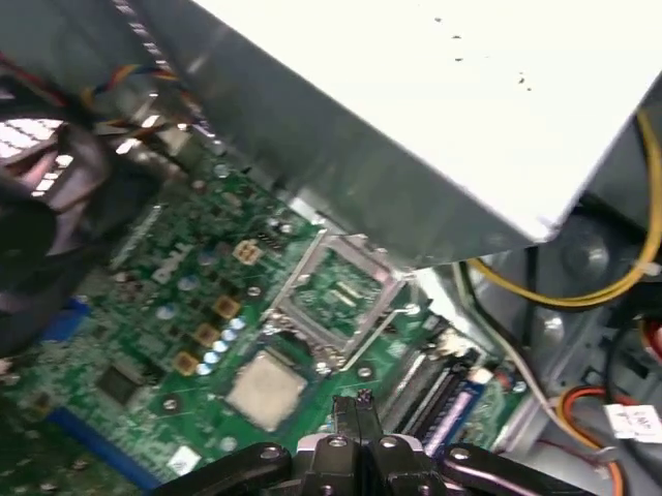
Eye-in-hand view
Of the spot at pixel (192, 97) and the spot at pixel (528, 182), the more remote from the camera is the spot at pixel (192, 97).
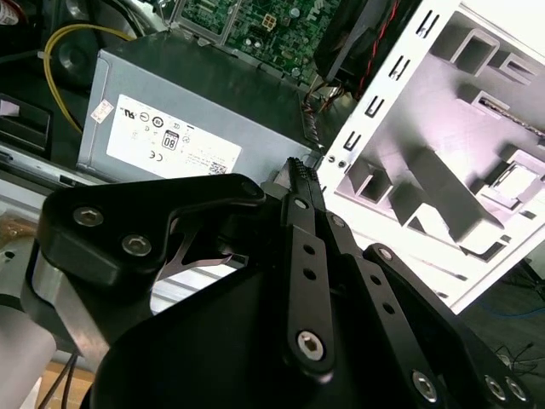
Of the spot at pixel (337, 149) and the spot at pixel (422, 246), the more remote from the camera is the spot at pixel (422, 246).
